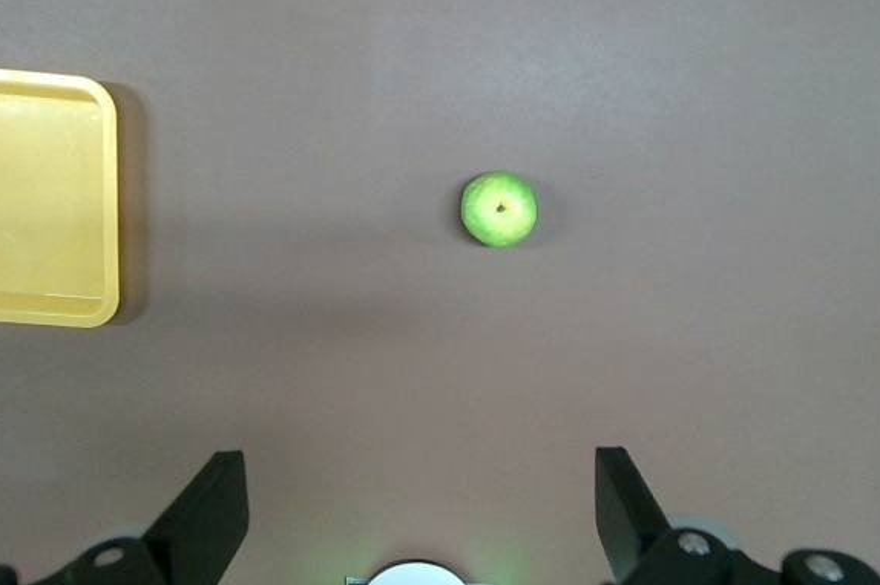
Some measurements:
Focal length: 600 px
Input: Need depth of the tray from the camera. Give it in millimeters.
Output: The camera is separated from the tray by 647 mm.
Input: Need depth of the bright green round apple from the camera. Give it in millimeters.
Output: The camera is separated from the bright green round apple by 587 mm.
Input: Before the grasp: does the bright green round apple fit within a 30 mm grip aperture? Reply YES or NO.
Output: NO
